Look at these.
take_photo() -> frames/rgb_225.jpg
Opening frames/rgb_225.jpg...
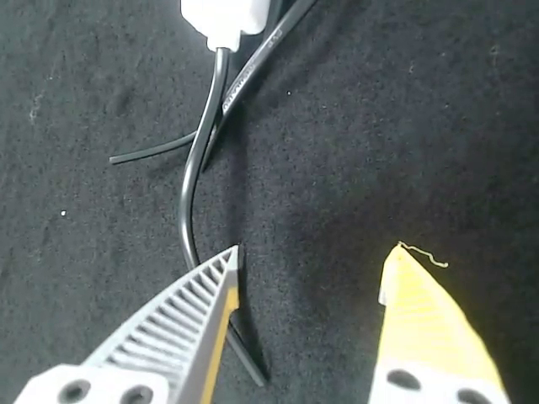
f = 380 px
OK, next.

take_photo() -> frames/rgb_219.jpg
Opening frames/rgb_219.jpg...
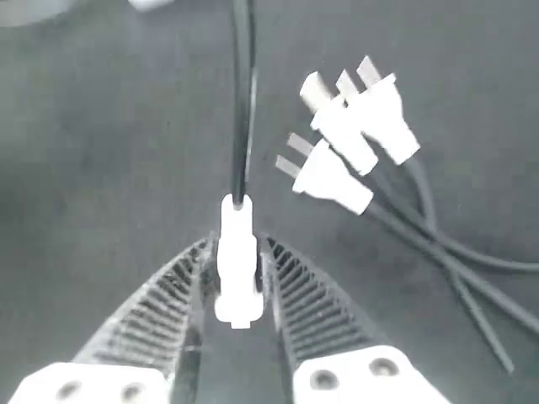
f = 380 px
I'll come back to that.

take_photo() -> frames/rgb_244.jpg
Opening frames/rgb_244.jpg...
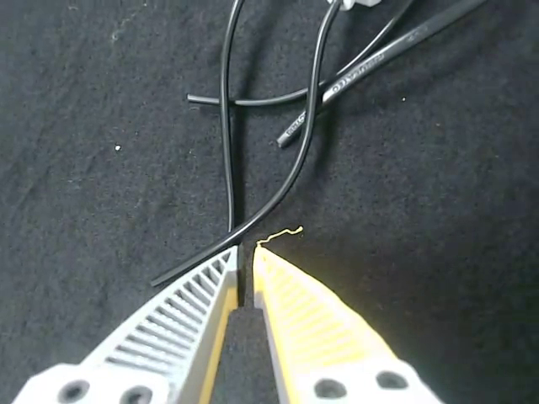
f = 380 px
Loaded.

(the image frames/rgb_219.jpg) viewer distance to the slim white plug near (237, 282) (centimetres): 12.0
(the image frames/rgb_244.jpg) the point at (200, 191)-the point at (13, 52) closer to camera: point at (200, 191)
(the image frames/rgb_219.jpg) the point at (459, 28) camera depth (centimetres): 18.3
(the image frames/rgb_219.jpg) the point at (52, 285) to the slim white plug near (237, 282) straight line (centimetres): 12.5
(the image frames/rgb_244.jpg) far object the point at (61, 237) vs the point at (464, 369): point at (61, 237)
